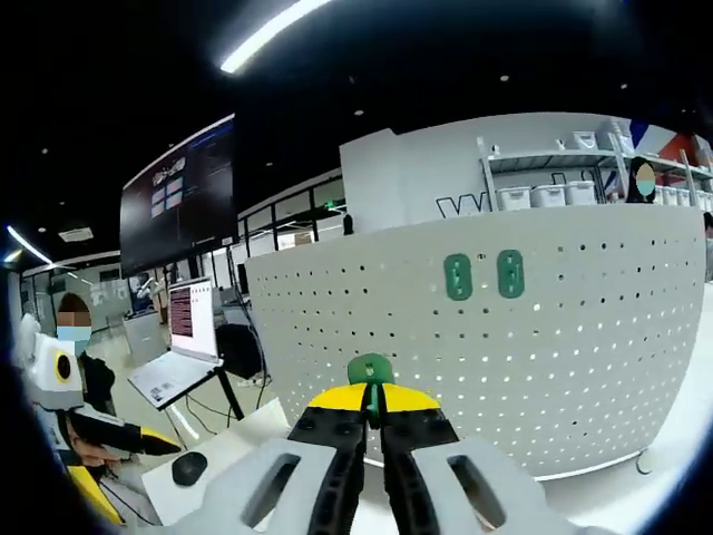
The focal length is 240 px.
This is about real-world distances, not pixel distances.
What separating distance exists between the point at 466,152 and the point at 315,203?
2684 mm

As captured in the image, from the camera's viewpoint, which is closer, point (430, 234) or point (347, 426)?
point (347, 426)

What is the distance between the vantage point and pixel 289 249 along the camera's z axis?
0.315 m

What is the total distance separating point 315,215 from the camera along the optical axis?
4.034 metres

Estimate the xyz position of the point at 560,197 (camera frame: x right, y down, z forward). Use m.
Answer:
(1.737, -0.695, 1.552)

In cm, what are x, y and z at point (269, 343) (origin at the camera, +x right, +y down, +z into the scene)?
(-18.0, 12.4, 37.8)

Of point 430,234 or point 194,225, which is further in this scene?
point 194,225

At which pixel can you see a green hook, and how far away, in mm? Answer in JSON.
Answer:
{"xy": [370, 369], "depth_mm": 122}

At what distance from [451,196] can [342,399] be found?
2.710 m

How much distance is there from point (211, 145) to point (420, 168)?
8.254 ft

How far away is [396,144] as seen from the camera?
2.603 meters

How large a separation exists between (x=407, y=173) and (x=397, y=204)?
1.384 feet

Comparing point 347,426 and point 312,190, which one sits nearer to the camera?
point 347,426

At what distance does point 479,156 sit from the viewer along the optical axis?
2.243 metres

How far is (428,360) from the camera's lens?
0.785 feet

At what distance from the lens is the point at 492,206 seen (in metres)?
1.766

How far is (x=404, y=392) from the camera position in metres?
0.096

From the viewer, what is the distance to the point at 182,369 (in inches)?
18.98
